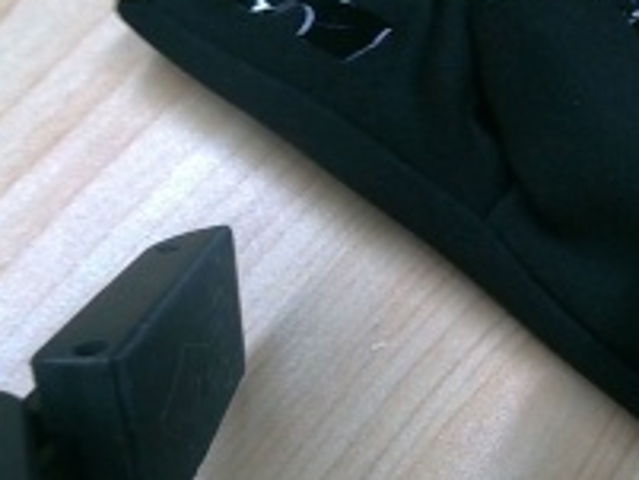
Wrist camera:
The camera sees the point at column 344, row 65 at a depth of 119 mm.
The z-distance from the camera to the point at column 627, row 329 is 96 mm.
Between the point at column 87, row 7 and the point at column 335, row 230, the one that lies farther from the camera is the point at column 87, row 7.
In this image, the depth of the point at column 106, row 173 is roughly 127 mm.
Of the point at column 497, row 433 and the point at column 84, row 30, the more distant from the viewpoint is the point at column 84, row 30.
